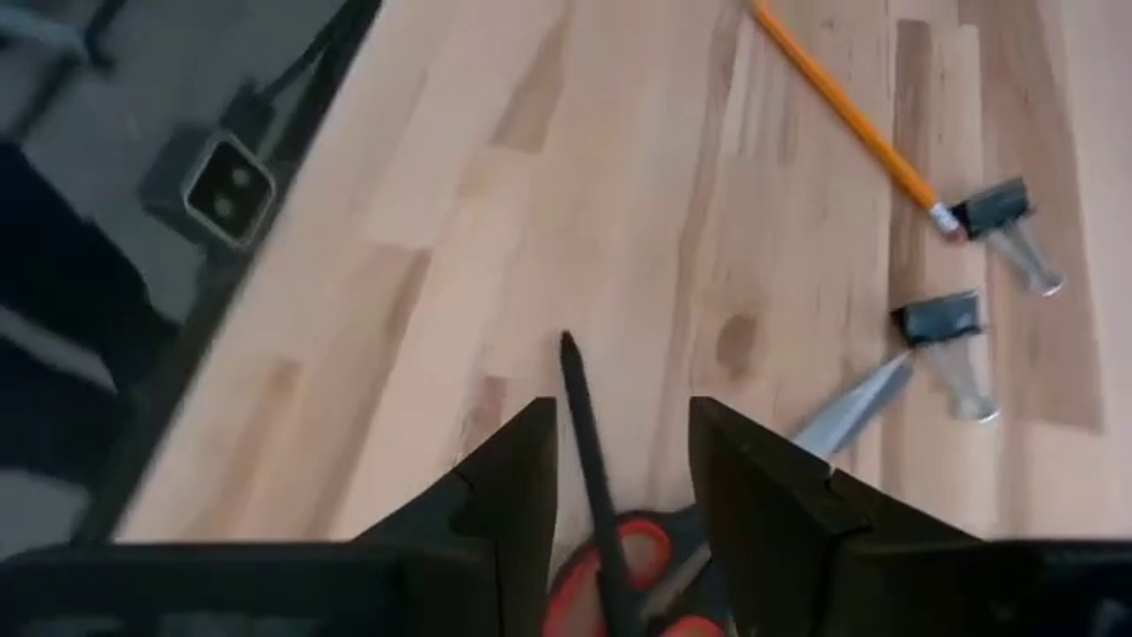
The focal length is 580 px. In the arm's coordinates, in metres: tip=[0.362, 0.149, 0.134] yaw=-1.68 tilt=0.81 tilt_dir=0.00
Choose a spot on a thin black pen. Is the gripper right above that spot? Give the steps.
Thin black pen: at (588, 464)
Where the gripper would land: (642, 508)
Gap right in the image ≈ -0.022 m
Gap up in the image ≈ 0.018 m
Image right, in the arm's axes = (cos(yaw), sin(yaw)) = (cos(-1.68), sin(-1.68)) = (-0.109, -0.994)
Image up, in the arm's axes = (-sin(yaw), cos(yaw)) = (0.994, -0.109)
Move = gap right × image right + gap up × image up = -0.022 × (-0.109, -0.994) + 0.018 × (0.994, -0.109) = (0.020, 0.020) m
Target = tip + move = (0.362, 0.149) + (0.020, 0.020) = (0.382, 0.169) m
Length of the move = √(0.020² + 0.020²) = 0.028 m
Lined up (within 0.02 m)? 0.028 ≥ 0.02, so no
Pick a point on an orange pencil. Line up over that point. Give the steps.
Orange pencil: at (846, 115)
Where the gripper would land: (642, 508)
Gap right in the image ≈ 0.117 m
Gap up in the image ≈ 0.196 m
Image right, in the arm's axes = (cos(yaw), sin(yaw)) = (cos(-1.68), sin(-1.68)) = (-0.109, -0.994)
Image up, in the arm's axes = (-sin(yaw), cos(yaw)) = (0.994, -0.109)
Move = gap right × image right + gap up × image up = 0.117 × (-0.109, -0.994) + 0.196 × (0.994, -0.109) = (0.182, -0.138) m
Target = tip + move = (0.362, 0.149) + (0.182, -0.138) = (0.544, 0.011) m
Length of the move = √(0.182² + (-0.138)²) = 0.228 m
Lined up already (within 0.02 m)? 0.228 ≥ 0.02, so no
